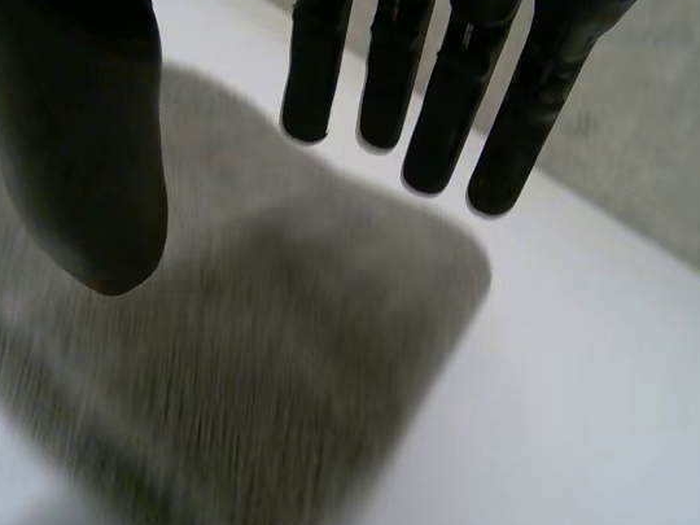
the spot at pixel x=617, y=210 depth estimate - 62.2 cm
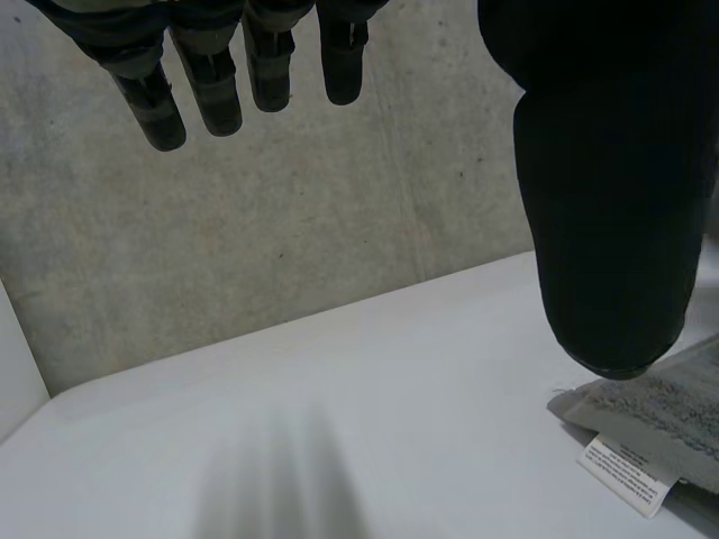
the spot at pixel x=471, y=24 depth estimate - 110.1 cm
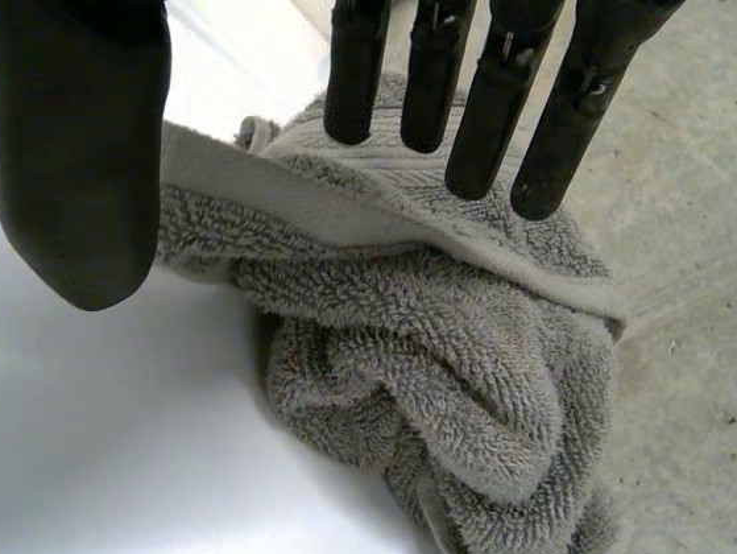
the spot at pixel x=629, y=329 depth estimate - 47.3 cm
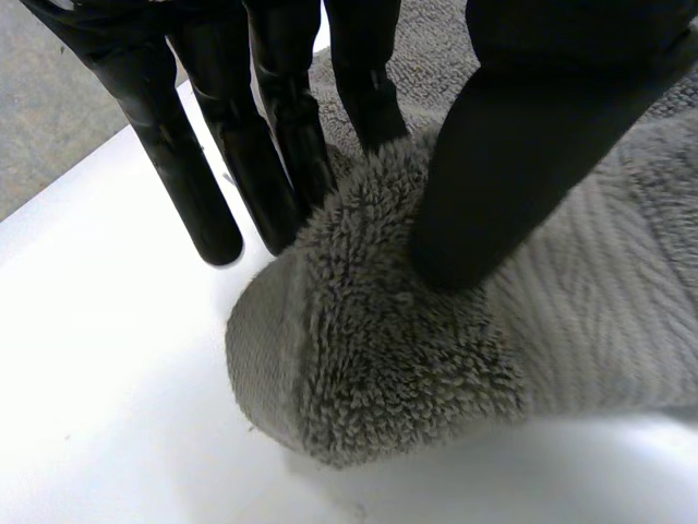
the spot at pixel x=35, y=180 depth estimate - 51.5 cm
